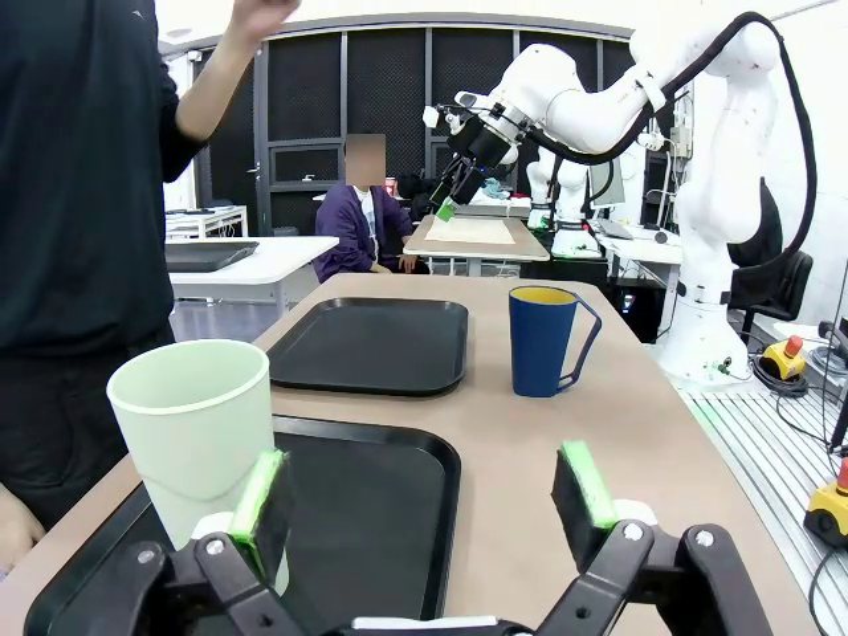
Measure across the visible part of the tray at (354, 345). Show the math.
True span ≈ 26.4 cm
Edges: (279, 342), (465, 350)
Apparent span = √((465 - 279)² + (350 - 342)²) = 186 px
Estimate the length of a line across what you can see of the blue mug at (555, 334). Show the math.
True span ≈ 12.2 cm
Edges: (555, 289), (555, 394)
Apparent span = 394 - 289 = 105 px
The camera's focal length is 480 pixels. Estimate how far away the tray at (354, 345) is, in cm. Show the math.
Depth = focal length × true span / apparent span = 480 × 26.4 / 186 = 68.1 cm
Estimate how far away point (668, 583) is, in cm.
8.7
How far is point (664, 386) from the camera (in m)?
0.564
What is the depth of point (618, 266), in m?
2.010
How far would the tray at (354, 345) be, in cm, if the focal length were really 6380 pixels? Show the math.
Depth = focal length × true span / apparent span = 6380 × 26.4 / 186 = 905.5 cm
